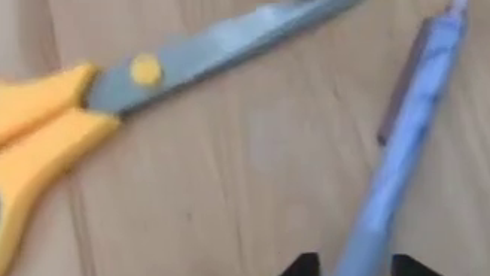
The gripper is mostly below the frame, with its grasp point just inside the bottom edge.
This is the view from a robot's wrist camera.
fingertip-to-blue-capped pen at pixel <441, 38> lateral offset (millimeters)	right: 31
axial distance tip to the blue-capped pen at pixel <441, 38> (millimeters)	60
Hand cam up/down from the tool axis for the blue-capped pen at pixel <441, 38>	up
